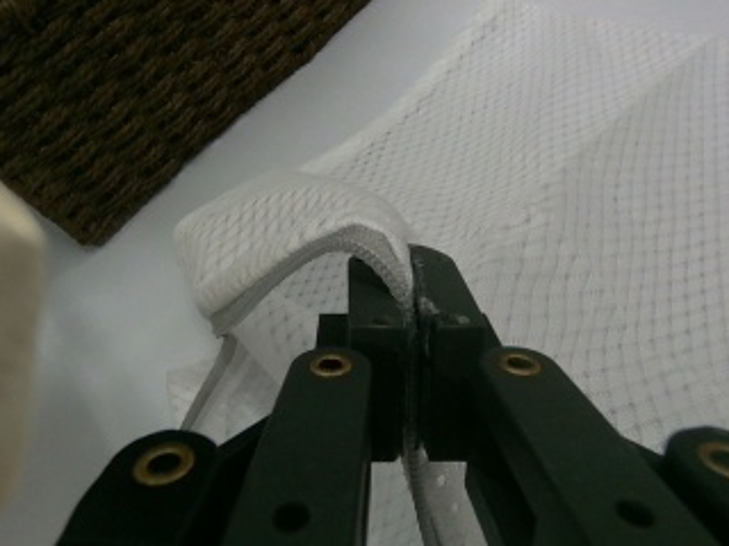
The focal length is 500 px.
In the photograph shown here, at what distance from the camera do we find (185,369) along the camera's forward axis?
24.4 cm

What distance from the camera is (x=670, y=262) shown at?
20.5 cm

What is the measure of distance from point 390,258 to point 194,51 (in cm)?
24.7

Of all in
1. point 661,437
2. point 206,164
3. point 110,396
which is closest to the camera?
point 661,437

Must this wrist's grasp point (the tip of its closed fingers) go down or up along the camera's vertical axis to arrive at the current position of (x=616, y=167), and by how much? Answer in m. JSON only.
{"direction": "up", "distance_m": 0.057}

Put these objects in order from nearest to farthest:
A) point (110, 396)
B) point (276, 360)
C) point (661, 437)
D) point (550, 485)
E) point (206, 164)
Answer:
1. point (550, 485)
2. point (661, 437)
3. point (276, 360)
4. point (110, 396)
5. point (206, 164)

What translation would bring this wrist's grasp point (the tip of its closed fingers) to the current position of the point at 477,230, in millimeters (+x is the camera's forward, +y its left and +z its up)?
(125, -45, 27)

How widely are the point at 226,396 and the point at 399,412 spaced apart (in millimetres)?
164

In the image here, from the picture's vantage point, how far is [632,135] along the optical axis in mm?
242

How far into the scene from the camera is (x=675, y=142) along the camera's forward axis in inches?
9.20

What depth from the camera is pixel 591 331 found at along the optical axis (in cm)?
20.0

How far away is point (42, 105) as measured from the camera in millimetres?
243

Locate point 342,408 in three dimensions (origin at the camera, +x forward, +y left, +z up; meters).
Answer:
(0.064, 0.003, -0.018)

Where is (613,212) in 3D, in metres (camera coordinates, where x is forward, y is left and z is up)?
(0.224, -0.113, 0.027)

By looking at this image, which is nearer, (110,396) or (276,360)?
(276,360)

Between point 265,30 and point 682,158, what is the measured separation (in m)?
0.245

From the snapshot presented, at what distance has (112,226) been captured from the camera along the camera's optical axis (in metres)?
0.301

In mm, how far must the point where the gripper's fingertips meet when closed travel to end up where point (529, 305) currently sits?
117

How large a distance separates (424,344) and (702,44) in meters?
0.278

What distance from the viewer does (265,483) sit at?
52 mm

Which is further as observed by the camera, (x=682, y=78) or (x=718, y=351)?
(x=682, y=78)

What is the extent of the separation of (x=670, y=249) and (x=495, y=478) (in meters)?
0.181

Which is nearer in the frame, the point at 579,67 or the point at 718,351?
the point at 718,351

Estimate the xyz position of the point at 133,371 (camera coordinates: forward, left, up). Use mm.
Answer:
(252, 117, -50)

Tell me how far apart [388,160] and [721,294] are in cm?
16.9

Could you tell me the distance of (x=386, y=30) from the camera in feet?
1.113

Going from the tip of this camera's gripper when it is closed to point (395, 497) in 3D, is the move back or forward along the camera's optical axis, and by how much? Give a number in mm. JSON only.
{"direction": "forward", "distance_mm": 73}
